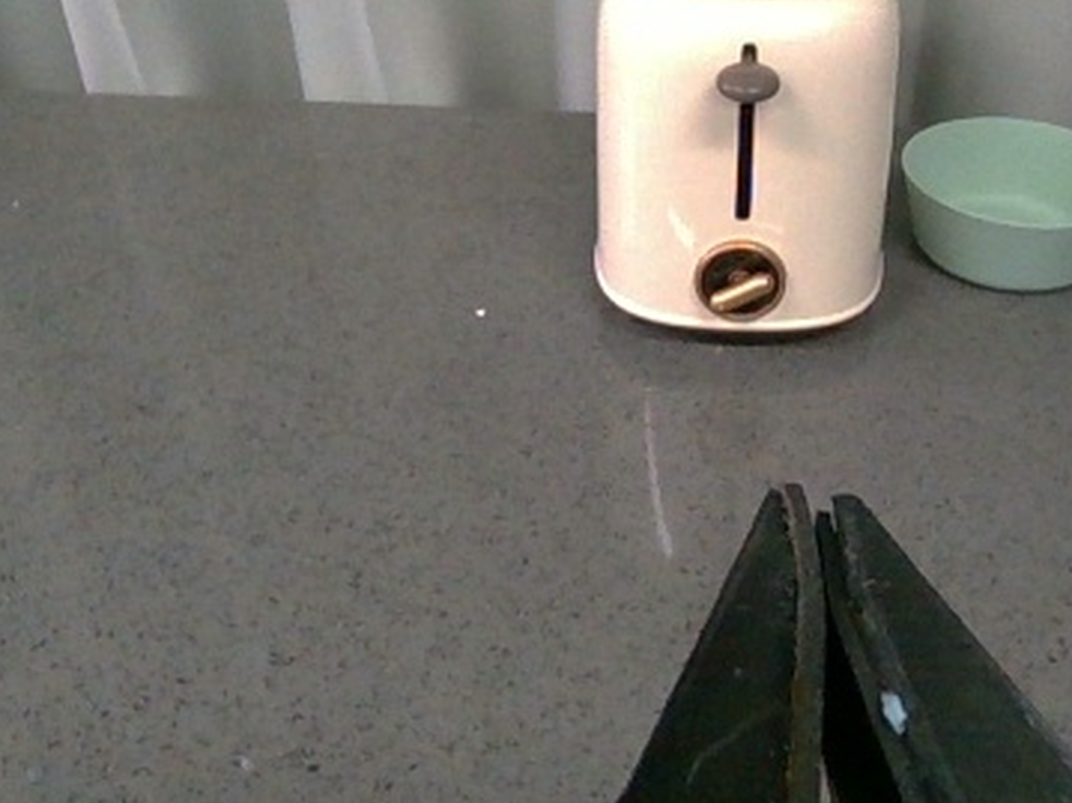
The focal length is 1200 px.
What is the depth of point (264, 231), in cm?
64.0
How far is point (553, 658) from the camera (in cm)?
39.5
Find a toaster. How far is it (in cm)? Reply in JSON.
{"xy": [748, 73], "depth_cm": 45.1}
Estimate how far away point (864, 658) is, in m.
0.078
